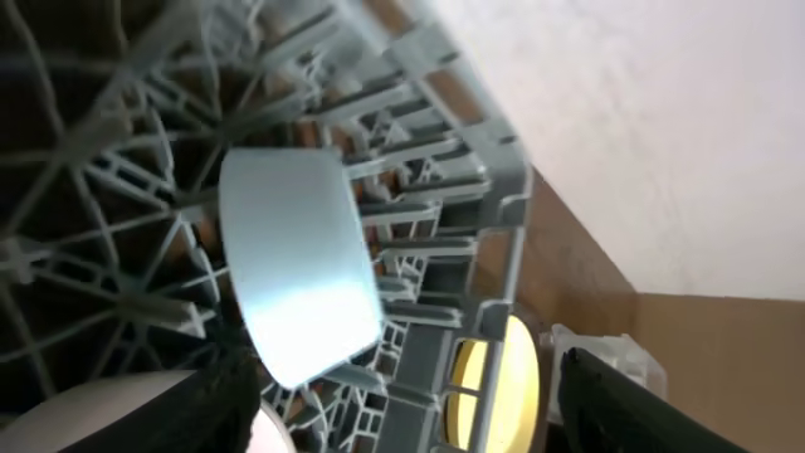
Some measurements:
- the blue bowl located at (296, 277) how wide
Report lengths in metres.
- around 0.055 metres
- real length of the blue bowl located at (296, 277)? Report lengths in metres.
- around 0.102 metres
- the depth at the blue bowl located at (296, 277)? Report lengths in metres.
- around 0.159 metres
